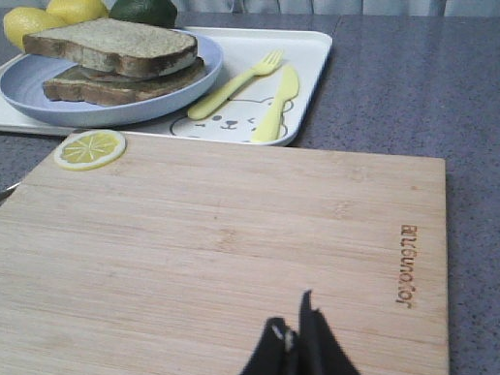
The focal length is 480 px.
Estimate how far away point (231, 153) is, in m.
0.400
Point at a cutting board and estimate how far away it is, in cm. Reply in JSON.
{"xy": [137, 273], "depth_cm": 30.1}
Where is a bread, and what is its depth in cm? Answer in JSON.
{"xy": [109, 46], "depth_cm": 45.2}
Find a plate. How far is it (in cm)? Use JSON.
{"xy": [22, 79], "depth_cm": 50.3}
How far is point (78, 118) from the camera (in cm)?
42.6
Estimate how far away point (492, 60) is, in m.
0.549
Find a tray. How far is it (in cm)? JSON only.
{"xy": [306, 48], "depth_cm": 58.7}
